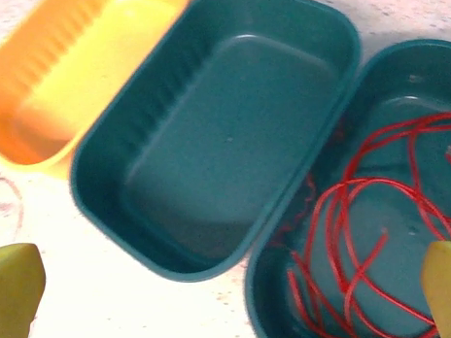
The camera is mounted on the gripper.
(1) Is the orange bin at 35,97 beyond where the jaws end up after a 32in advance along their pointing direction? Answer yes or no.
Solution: No.
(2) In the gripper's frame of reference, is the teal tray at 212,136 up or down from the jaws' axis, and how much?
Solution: 3.9in down.
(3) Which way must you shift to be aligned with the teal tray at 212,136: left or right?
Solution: Left.
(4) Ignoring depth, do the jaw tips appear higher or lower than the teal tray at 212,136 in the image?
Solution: Lower.
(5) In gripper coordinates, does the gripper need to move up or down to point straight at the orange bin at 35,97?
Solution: Down.
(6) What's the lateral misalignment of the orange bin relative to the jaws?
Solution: 8.6in to the left.
